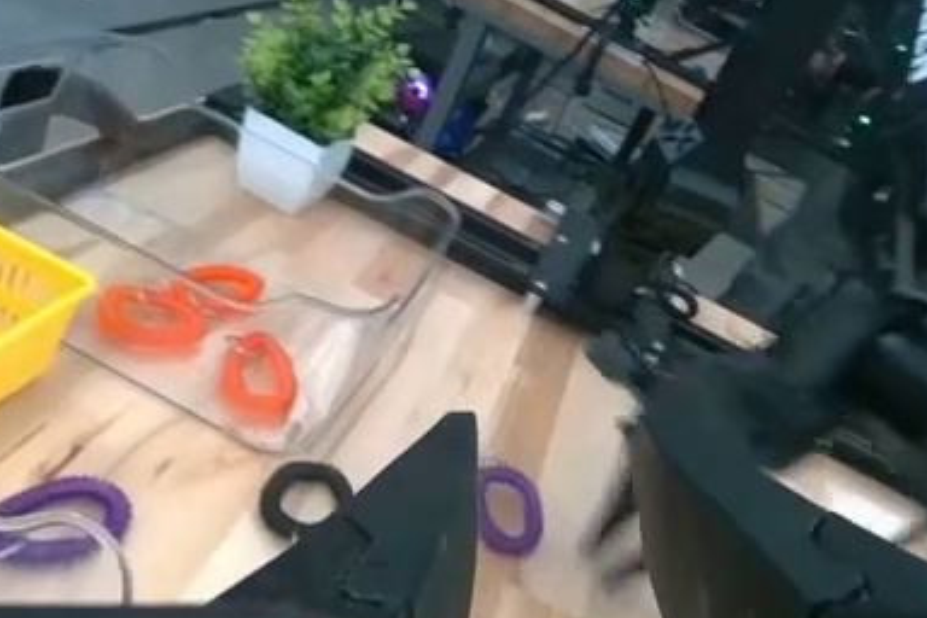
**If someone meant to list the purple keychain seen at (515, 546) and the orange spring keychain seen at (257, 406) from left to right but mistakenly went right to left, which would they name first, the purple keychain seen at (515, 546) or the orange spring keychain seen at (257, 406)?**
The purple keychain

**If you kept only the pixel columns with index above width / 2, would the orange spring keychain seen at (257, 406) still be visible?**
No

